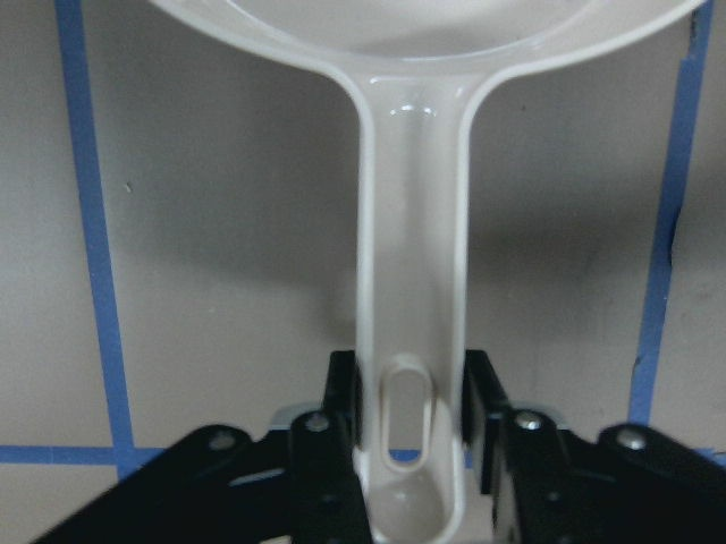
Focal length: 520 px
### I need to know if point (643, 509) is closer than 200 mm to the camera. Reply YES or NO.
YES

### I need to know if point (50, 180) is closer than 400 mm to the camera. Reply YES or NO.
YES

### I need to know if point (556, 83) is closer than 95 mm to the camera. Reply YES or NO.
NO

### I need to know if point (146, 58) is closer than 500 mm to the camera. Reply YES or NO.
YES

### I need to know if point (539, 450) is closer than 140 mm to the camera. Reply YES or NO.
YES

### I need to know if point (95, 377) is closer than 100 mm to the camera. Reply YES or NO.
NO

